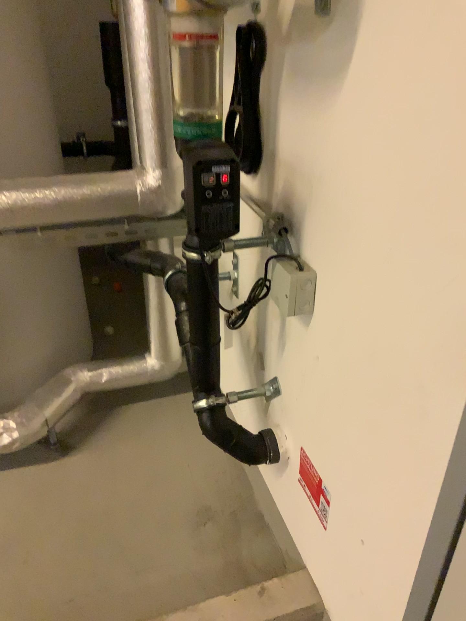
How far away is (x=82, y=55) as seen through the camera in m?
2.27

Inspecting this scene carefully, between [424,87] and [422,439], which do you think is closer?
[424,87]

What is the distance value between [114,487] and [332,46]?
1256 millimetres

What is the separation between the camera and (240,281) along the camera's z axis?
3.61 ft

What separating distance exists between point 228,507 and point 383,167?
1.08 metres

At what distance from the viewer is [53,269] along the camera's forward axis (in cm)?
160

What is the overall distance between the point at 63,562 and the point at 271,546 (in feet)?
1.69

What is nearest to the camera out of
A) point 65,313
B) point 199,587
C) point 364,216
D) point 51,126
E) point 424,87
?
point 424,87

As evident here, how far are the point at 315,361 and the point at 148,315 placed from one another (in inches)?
36.4

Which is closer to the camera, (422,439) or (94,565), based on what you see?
(422,439)

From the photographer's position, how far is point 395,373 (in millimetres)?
666

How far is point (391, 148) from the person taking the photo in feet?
1.97

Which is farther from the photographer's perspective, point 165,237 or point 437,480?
point 165,237

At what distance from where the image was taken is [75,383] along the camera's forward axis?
62.5 inches

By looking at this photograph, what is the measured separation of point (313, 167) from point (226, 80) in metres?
0.30

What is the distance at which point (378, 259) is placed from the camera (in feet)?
2.19

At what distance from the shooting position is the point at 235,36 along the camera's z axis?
1.01 m

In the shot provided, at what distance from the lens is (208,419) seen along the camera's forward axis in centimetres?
109

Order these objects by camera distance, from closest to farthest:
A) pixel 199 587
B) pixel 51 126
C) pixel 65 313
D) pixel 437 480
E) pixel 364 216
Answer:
pixel 437 480 → pixel 364 216 → pixel 199 587 → pixel 51 126 → pixel 65 313

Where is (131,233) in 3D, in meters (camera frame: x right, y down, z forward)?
(-0.27, -0.19, 1.36)

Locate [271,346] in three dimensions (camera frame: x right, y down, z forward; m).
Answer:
(0.09, 0.09, 1.11)

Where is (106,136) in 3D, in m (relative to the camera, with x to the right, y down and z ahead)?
(-0.58, -0.78, 2.40)

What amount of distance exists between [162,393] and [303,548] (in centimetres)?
85
